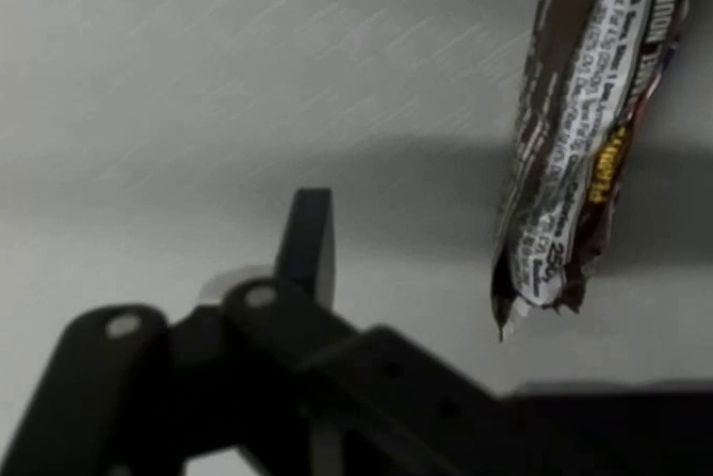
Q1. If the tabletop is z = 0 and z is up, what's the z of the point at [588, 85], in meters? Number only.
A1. 0.029

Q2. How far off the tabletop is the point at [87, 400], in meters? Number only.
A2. 0.115

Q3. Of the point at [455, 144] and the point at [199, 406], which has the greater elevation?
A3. point at [199, 406]

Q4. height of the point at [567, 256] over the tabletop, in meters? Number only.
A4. 0.027

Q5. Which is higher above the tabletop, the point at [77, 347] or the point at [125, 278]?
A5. point at [77, 347]

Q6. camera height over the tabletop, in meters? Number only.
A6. 0.179

